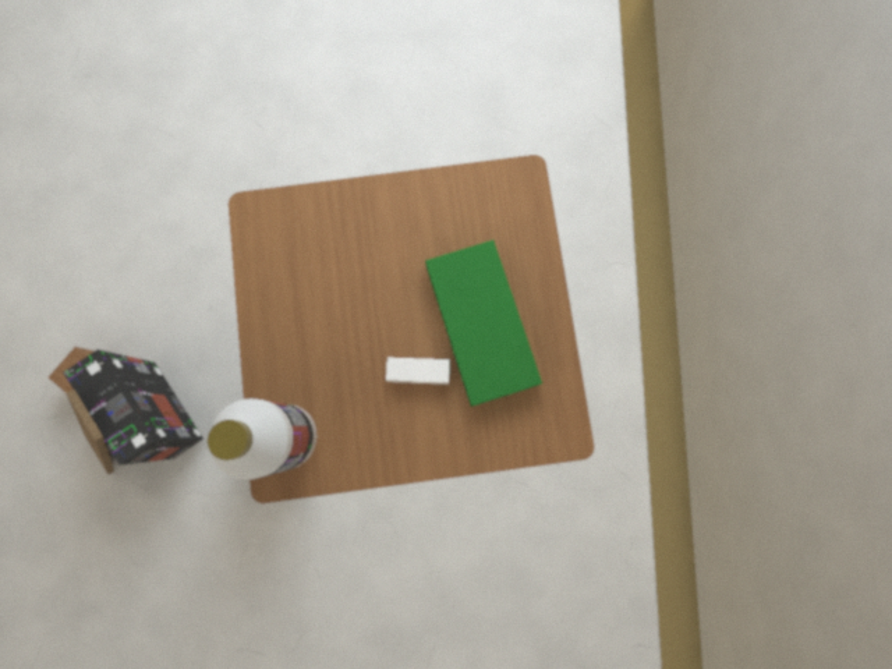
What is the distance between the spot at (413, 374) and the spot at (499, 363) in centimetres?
9
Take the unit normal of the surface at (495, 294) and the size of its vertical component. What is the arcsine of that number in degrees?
90
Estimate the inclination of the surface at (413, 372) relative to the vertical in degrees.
89
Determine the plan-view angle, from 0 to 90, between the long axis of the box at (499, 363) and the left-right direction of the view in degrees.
73
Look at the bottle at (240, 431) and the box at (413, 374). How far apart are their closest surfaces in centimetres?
8
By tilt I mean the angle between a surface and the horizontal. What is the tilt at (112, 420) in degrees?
0
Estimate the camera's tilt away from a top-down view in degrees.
9
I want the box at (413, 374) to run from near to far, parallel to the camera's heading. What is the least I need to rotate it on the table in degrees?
87
